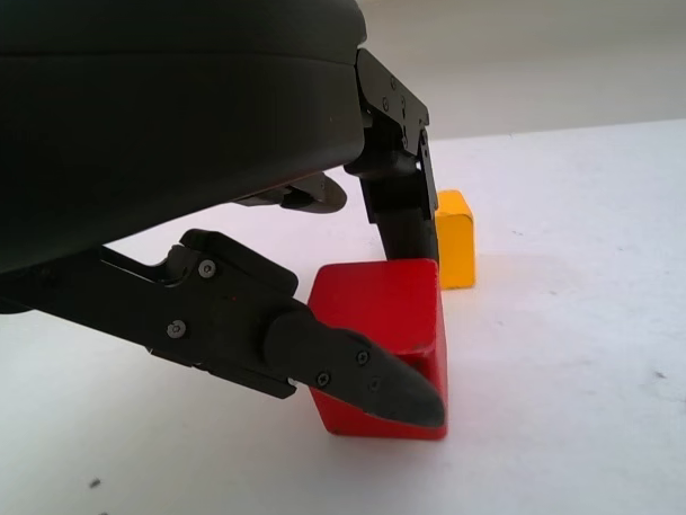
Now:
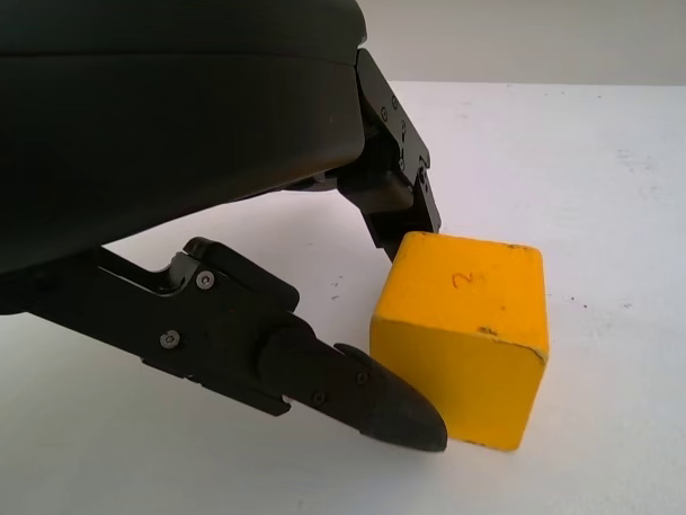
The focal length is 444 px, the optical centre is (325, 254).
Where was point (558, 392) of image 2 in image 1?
[521, 269]
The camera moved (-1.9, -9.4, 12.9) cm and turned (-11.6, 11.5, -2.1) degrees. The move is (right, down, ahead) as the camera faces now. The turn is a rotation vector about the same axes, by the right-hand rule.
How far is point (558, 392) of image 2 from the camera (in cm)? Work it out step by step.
Match in image 1: (521, 269)
Lens distortion: small
With the camera's turn undone = (521, 269) rotated by (11.6, -11.5, 2.1) degrees = (424, 185)
Parallax in y = 185 - 392 = -207 px
Pixels from centre = 185 - 254 = -69 px
Depth = (focal length · move down - pixels from centre · move ahead) / parallax = (444 · (-9.4) - (-69) · 12.9) / (-207) = (-4173.6 - (-890.1)) / (-207) = -3283.5 / (-207) = 15.9 cm
